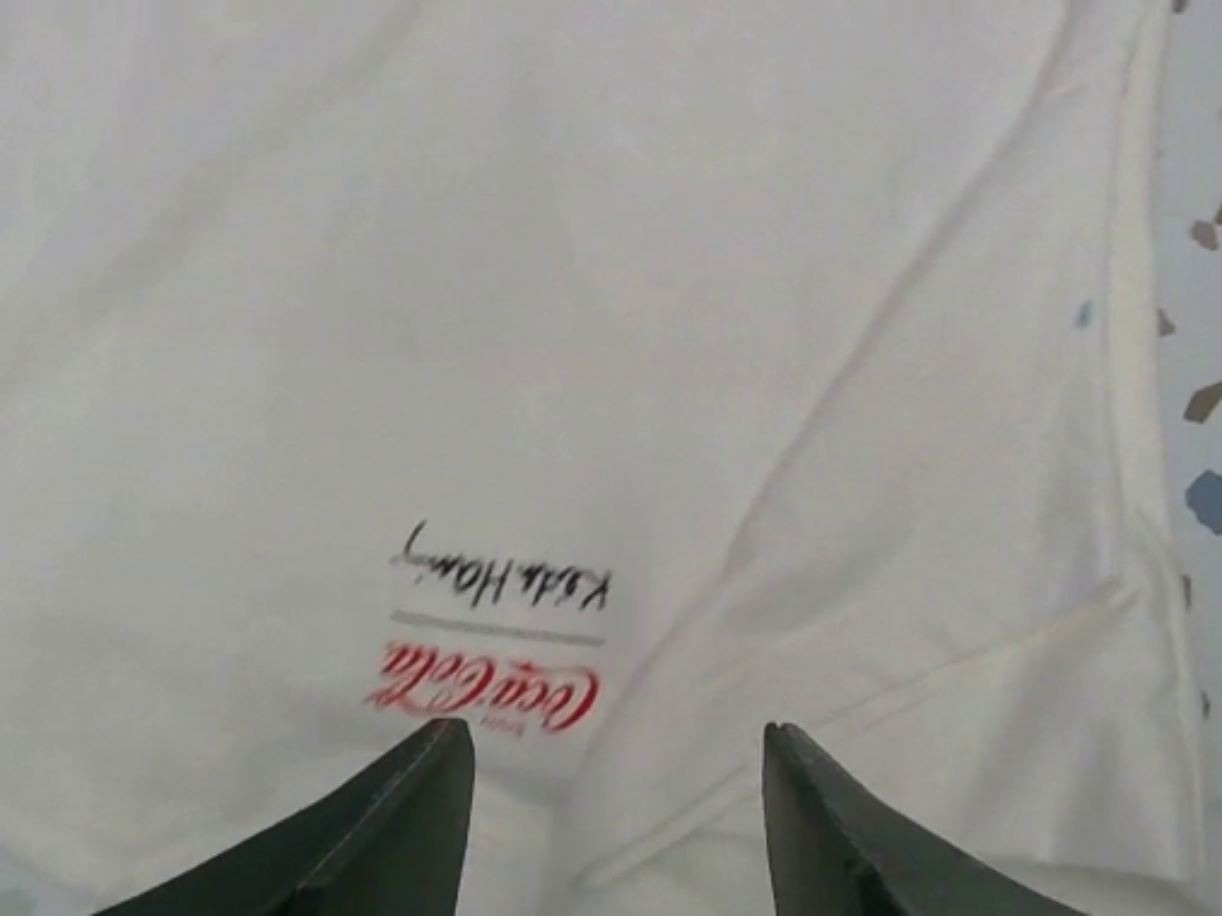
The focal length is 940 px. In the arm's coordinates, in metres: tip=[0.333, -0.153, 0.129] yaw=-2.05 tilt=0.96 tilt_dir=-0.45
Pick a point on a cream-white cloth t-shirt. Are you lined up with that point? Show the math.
Cream-white cloth t-shirt: at (620, 384)
Where the gripper would land, going straight down: (650, 721)
Gap right in the picture ≈ -0.010 m
Gap up in the picture ≈ 0.099 m
Picture right, in the arm's axes = (cos(yaw), sin(yaw)) = (cos(-2.05), sin(-2.05)) = (-0.461, -0.887)
Picture up, in the arm's axes = (-sin(yaw), cos(yaw)) = (0.887, -0.461)
Move = gap right × picture right + gap up × picture up = -0.010 × (-0.461, -0.887) + 0.099 × (0.887, -0.461) = (0.092, -0.037) m
Goal = tip + move = (0.333, -0.153) + (0.092, -0.037) = (0.425, -0.190) m
Distance to move = √(0.092² + (-0.037)²) = 0.099 m
Lined up (within 0.02 m)? 0.099 ≥ 0.02, so no
